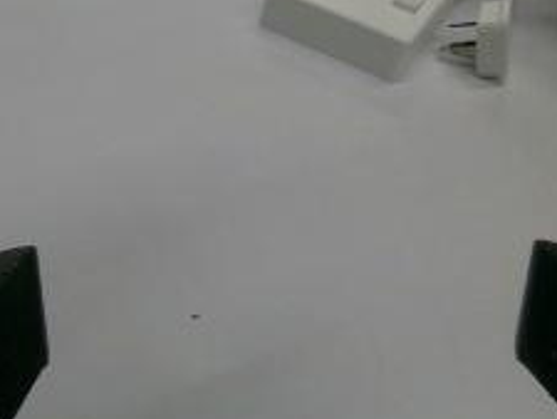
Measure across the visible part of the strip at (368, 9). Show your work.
True span ≈ 15.1 cm
Edges: (263, 9), (511, 9)
Span in pixels = 511 − 263 = 248 px
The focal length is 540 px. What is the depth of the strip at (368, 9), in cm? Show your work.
Depth = focal length × true span / span in pixels = 540 × 15.1 / 248 = 32.9 cm
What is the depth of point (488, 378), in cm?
17.9
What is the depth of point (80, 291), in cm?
17.7
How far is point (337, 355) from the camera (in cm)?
17.6
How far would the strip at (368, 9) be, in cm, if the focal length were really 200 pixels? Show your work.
Depth = focal length × true span / span in pixels = 200 × 15.1 / 248 = 12.2 cm
